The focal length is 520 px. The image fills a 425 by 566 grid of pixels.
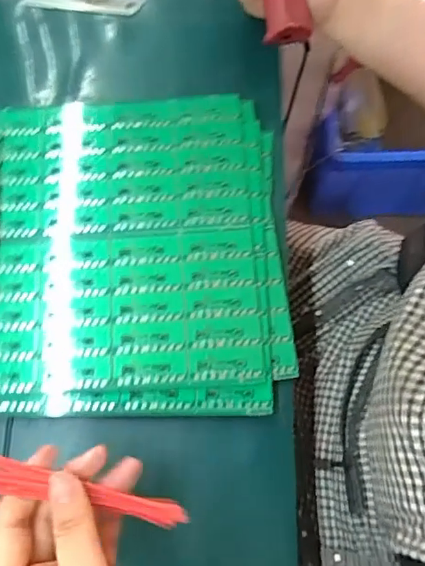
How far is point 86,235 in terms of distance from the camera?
1.153 feet

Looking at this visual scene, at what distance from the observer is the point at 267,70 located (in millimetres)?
448

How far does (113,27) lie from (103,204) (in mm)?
171

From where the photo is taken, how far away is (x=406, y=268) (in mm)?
476

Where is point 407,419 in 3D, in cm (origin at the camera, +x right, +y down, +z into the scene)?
(9.0, 6.4, 24.2)

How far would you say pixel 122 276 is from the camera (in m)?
0.34

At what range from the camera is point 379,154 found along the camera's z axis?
3.153 feet

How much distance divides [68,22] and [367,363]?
367mm

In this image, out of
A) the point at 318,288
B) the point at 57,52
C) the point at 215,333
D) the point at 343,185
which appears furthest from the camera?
the point at 343,185

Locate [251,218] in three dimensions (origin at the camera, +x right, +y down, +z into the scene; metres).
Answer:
(0.025, -0.043, 0.362)

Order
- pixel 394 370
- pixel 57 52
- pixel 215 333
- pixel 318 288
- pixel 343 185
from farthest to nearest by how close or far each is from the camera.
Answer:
pixel 343 185 > pixel 318 288 > pixel 57 52 > pixel 215 333 > pixel 394 370

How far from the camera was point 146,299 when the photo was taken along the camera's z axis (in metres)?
0.34

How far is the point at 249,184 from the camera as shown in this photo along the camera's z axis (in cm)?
37.1

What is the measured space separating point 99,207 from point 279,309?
142 mm

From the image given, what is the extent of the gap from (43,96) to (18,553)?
0.34 metres

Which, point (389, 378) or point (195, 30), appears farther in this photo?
point (195, 30)

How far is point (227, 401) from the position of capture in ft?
1.07

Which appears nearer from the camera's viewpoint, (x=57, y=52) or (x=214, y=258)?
(x=214, y=258)

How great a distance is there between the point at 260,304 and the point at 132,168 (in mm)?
131

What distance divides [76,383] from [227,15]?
33.0 centimetres

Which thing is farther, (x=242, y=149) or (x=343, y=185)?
(x=343, y=185)

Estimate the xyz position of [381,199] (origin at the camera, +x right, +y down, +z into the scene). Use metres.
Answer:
(0.341, -0.166, 1.091)

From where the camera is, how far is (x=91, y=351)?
326mm
